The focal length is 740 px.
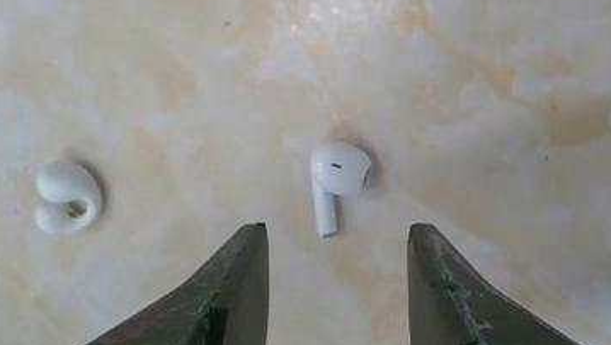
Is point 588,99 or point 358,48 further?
point 358,48

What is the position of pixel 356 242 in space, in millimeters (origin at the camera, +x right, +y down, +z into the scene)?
(16, 22, 230)

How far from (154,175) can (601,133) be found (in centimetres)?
14.5

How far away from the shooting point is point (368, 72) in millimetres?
213

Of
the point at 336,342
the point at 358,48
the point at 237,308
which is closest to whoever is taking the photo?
the point at 237,308

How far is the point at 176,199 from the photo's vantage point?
253 millimetres

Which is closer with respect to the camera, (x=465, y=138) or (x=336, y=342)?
(x=465, y=138)

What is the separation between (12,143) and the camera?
276mm

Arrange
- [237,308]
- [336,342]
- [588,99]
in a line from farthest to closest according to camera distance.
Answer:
[336,342], [588,99], [237,308]

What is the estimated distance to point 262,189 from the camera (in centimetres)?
23.8

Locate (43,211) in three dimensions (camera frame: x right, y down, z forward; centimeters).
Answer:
(-9.1, 1.3, 26.4)

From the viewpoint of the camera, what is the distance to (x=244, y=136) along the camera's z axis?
0.774ft

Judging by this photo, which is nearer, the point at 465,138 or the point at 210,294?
the point at 210,294

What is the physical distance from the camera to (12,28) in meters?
0.262

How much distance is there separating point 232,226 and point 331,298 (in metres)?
0.040

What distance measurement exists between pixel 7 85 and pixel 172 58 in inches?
2.80

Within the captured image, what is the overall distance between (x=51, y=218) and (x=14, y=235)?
0.034m

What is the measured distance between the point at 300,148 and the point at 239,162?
0.074 ft

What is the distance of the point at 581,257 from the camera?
7.96 inches

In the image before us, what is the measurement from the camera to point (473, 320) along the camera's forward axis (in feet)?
0.312

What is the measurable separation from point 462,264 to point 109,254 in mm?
180

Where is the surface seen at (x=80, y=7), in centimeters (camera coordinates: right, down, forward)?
(-7.4, -5.5, 24.8)

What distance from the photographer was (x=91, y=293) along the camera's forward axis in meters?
0.281
